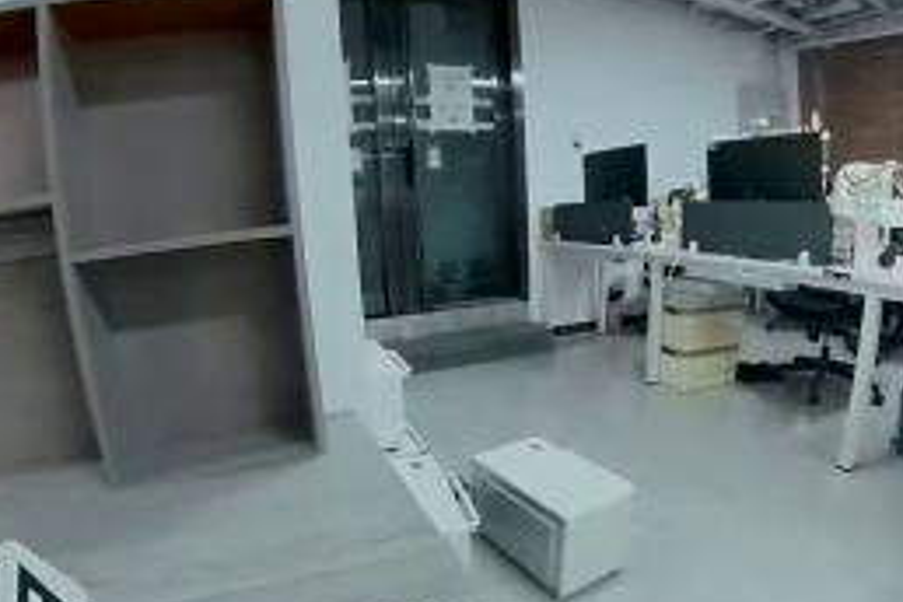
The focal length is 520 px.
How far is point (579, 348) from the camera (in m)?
3.564
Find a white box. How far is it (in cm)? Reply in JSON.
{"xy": [551, 509], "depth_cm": 124.6}
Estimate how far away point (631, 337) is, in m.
3.730
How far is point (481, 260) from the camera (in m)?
3.650
